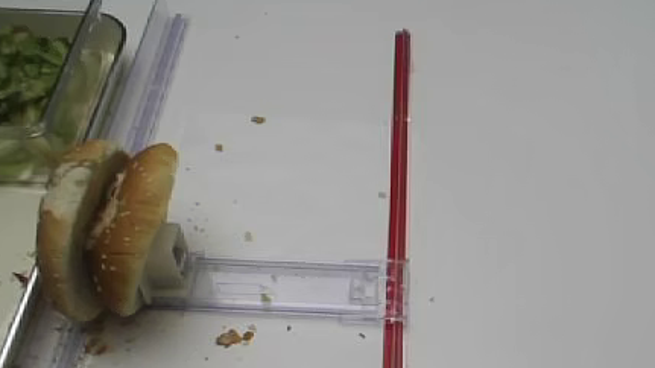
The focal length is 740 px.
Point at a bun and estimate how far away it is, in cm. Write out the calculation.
Location: (90, 166)
Edge pixels: (63, 311), (89, 142)
Apparent size = sqrt((89 - 63)**2 + (311 - 142)**2) = 171 px
Actual size ~ 7.9 cm
Distance from the camera = focal length * actual size / apparent size = 740 * 7.9 / 171 = 34.2 cm
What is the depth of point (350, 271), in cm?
40.8
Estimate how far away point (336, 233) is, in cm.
42.3
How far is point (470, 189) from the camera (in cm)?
44.7
